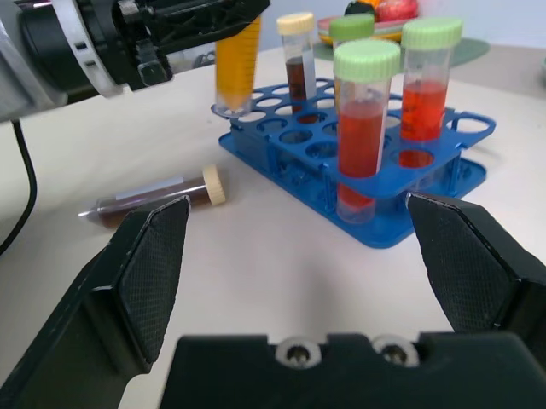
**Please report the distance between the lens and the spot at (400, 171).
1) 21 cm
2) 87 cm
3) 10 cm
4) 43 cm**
1

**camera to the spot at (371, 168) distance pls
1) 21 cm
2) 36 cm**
1

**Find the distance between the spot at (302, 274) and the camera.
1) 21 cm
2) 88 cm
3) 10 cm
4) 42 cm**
1

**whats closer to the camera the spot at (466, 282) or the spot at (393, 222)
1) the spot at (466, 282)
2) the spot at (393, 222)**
1

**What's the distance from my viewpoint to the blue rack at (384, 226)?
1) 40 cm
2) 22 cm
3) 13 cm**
2

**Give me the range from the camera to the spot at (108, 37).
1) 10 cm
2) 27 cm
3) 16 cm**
3

